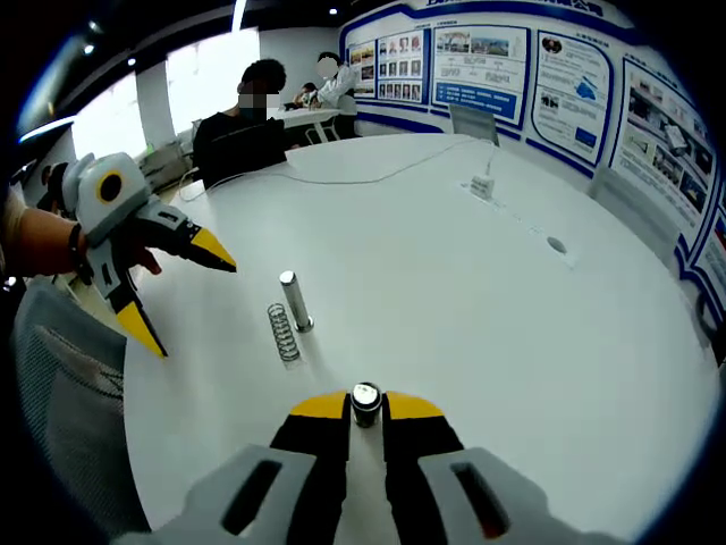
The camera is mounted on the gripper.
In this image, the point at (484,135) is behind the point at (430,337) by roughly 1034 millimetres.
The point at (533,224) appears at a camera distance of 328 millimetres.
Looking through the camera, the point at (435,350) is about 179 millimetres away.
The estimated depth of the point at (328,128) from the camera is 1959 millimetres.
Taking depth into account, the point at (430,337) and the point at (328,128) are 2370 millimetres apart.
